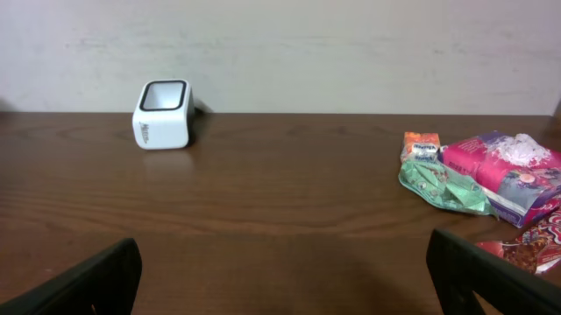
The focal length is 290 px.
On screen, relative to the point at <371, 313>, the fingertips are higher.
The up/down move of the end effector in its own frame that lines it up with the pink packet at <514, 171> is 8.1 cm down.
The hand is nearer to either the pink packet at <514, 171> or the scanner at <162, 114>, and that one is the pink packet.
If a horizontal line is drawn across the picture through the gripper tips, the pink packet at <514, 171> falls above it.
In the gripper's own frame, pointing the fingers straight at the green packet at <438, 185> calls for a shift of 19.9 cm right and 10.9 cm down.
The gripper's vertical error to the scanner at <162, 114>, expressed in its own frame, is 5.9 cm down.
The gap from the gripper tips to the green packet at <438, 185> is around 32.6 cm.
